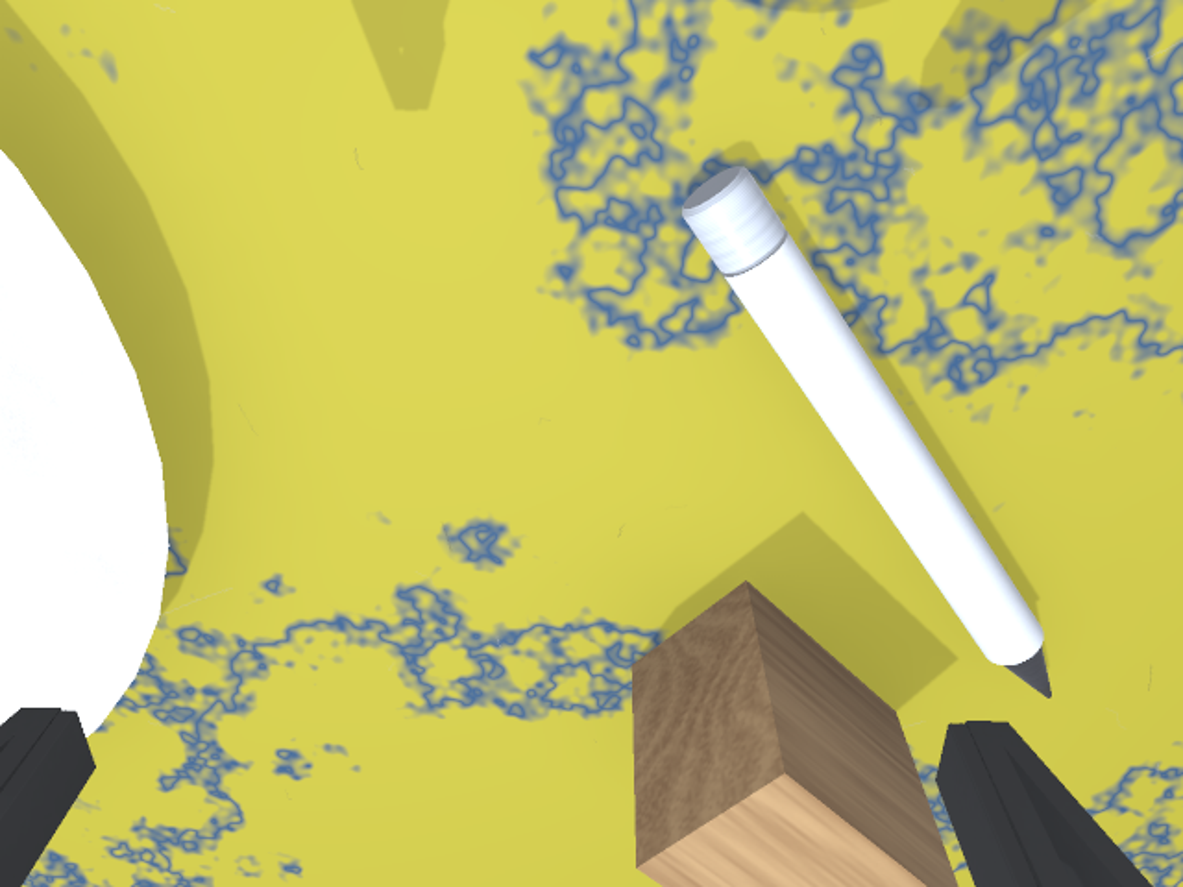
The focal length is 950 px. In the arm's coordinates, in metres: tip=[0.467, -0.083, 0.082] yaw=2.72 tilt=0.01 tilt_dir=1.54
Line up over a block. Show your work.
Block: pixel (771, 764)
Where the gripper would land: (564, 316)
Offset right in the image ~ 0.040 m
Offset up in the image ~ -0.067 m
Image right, in the arm's axes = (cos(yaw), sin(yaw)) = (cos(2.72), sin(2.72)) = (-0.912, 0.409)
Image up, in the arm's axes = (-sin(yaw), cos(yaw)) = (-0.409, -0.912)
Move = offset right * image right + offset up * image up = 0.040 * (-0.912, 0.409) + (-0.067) * (-0.409, -0.912) = (-0.009, 0.077) m
Goal = tip + move = (0.467, -0.083) + (-0.009, 0.077) = (0.458, -0.006) m
Distance to move = sqrt((-0.009)**2 + 0.077**2) = 0.078 m
Lined up already (within 0.02 m)? 0.078 >= 0.02, so no
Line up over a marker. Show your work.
Marker: pixel (864, 416)
Where the gripper would land: (564, 316)
Offset right in the image ~ 0.059 m
Offset up in the image ~ -0.015 m
Image right, in the arm's axes = (cos(yaw), sin(yaw)) = (cos(2.72), sin(2.72)) = (-0.912, 0.409)
Image up, in the arm's axes = (-sin(yaw), cos(yaw)) = (-0.409, -0.912)
Move = offset right * image right + offset up * image up = 0.059 * (-0.912, 0.409) + (-0.015) * (-0.409, -0.912) = (-0.048, 0.038) m
Goal = tip + move = (0.467, -0.083) + (-0.048, 0.038) = (0.419, -0.045) m
Distance to move = sqrt((-0.048)**2 + 0.038**2) = 0.061 m
Lined up already (within 0.02 m)? 0.061 >= 0.02, so no
